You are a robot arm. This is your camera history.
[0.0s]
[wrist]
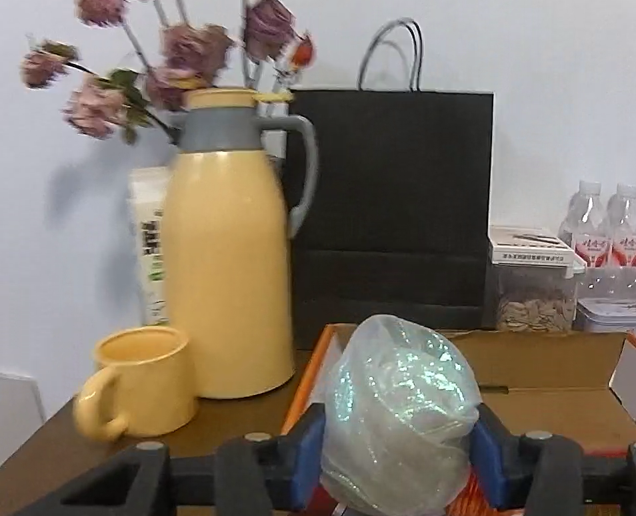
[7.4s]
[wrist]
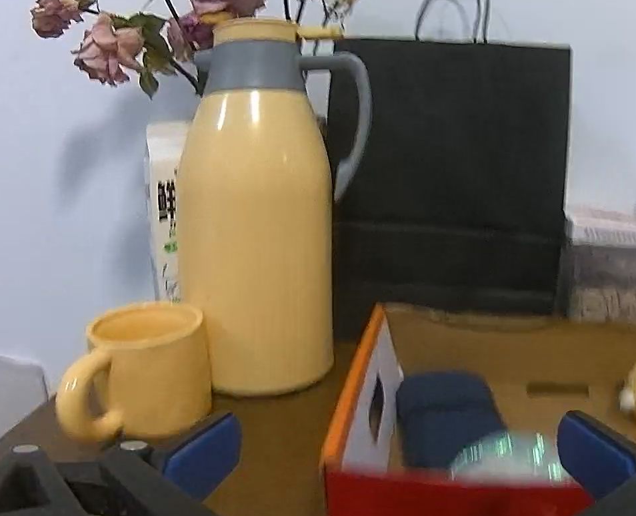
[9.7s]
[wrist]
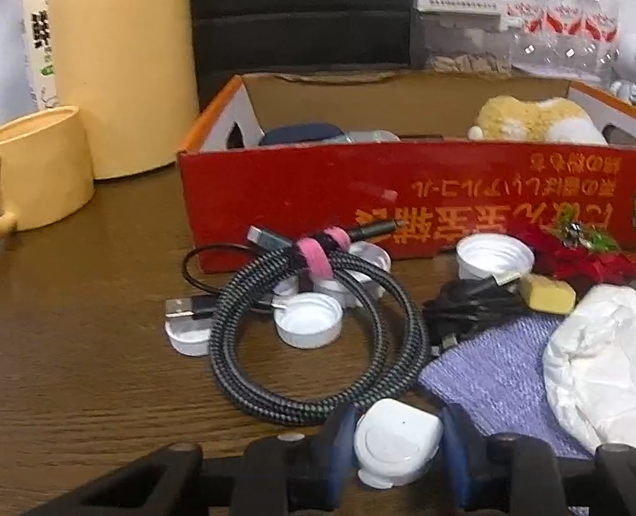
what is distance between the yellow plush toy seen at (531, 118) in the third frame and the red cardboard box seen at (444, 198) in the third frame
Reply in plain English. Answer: Close to 7.4in.
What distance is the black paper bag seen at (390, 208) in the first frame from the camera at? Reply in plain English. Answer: Maybe 23.3in.
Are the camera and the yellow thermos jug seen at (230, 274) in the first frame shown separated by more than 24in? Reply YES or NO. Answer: NO
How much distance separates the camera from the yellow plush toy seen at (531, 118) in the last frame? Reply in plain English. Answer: Maybe 14.8in.
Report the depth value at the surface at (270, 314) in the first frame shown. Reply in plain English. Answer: Its depth is about 19.9in.
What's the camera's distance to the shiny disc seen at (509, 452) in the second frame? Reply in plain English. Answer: I'd estimate 8.8in.
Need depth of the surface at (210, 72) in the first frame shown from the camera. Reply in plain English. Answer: The depth is 20.0in.
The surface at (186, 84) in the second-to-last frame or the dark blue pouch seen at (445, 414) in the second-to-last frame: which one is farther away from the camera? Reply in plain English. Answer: That's the surface at (186, 84) in the second-to-last frame.
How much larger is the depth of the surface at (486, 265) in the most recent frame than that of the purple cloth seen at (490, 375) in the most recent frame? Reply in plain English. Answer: Roughly 2.1in farther from the camera.
